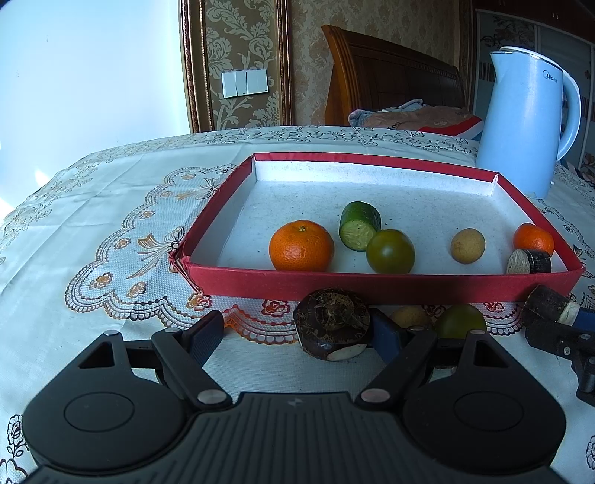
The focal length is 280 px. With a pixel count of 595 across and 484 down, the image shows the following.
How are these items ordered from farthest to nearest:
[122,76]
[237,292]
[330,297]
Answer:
1. [122,76]
2. [237,292]
3. [330,297]

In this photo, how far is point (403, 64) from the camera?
1265 mm

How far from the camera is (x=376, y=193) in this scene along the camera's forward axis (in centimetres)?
29.3

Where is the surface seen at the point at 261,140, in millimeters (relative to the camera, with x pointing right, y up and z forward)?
(-59, 195, 483)

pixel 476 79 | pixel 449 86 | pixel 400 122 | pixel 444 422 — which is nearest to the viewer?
pixel 444 422

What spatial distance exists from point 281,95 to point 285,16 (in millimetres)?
330

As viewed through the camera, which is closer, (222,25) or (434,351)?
(434,351)

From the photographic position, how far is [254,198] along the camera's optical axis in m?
0.289

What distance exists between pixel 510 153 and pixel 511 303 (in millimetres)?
289

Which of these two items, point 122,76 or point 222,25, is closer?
point 122,76

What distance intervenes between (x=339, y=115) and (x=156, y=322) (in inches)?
46.06

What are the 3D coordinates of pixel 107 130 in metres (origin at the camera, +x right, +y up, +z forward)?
(-0.567, 0.355, 0.652)

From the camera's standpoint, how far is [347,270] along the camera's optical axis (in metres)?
0.198

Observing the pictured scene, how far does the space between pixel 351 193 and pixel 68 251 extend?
318 millimetres

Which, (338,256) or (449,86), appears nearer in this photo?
(338,256)

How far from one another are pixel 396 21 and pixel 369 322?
72.91 inches

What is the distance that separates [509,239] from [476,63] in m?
3.573

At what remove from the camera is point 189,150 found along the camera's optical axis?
453 millimetres

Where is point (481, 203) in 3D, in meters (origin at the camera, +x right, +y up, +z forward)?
(0.226, 0.053, 0.279)

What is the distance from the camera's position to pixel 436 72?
5.094 feet

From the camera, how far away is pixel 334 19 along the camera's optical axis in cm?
94.9

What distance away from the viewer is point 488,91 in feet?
7.970

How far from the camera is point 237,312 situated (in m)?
0.171
